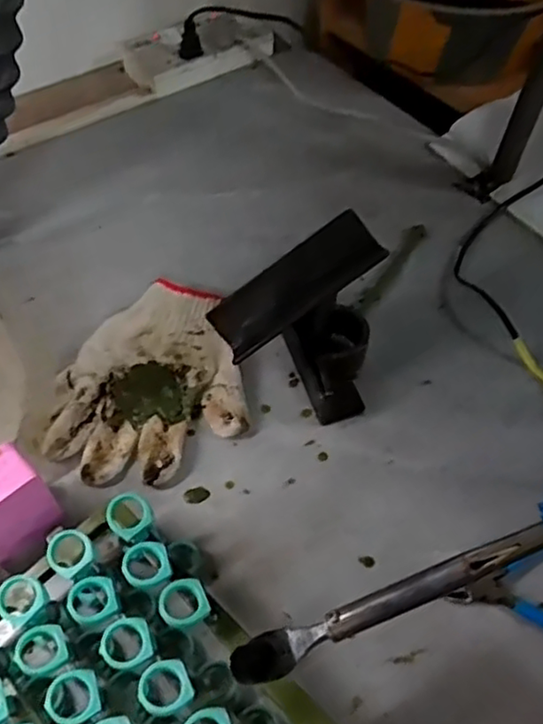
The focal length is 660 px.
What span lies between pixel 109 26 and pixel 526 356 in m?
0.65

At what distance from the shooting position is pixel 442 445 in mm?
517

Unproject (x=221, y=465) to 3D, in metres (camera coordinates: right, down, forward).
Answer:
(-0.038, 0.079, 0.500)

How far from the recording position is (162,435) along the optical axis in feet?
1.64

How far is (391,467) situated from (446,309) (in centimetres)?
18.5

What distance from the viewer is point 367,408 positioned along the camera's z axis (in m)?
0.53

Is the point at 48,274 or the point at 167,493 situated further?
the point at 48,274

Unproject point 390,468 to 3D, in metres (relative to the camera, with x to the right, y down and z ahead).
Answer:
(0.091, 0.082, 0.506)

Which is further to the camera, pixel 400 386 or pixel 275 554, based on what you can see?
pixel 400 386

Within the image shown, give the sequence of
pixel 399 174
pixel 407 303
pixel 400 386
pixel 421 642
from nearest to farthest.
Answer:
pixel 421 642 < pixel 400 386 < pixel 407 303 < pixel 399 174

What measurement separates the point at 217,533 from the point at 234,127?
55.6 centimetres

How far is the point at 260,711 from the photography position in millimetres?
386

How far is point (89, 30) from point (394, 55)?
0.38 meters

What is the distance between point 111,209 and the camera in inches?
27.13

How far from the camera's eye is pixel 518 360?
0.56 metres

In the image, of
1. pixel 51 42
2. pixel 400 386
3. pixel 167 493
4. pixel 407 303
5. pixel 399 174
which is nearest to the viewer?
pixel 167 493

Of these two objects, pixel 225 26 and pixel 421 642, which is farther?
pixel 225 26

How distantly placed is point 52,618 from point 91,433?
143 mm

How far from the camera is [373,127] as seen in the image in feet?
2.48

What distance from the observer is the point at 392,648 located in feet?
1.37

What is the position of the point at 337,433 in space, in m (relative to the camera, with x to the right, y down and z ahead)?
(0.052, 0.057, 0.522)

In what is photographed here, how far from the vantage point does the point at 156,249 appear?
65.1 centimetres

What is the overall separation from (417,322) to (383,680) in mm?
307
